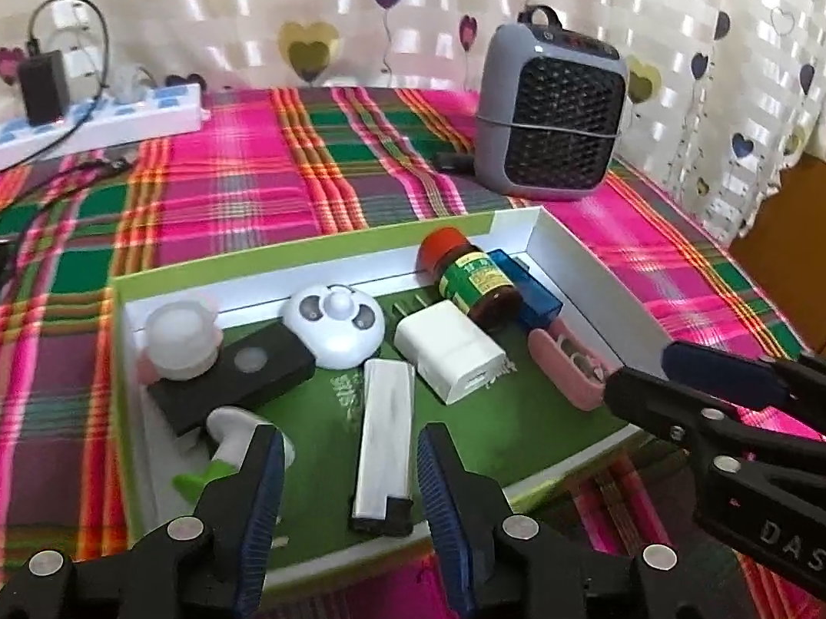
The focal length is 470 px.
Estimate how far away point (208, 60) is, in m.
0.440
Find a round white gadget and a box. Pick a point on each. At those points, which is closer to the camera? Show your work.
Round white gadget: at (340, 325), depth: about 20.2 cm
Box: at (251, 287), depth: about 22.2 cm
Compare the depths: 20.2 < 22.2
Closer: round white gadget
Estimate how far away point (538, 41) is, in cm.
25.3
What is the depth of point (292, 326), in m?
0.206
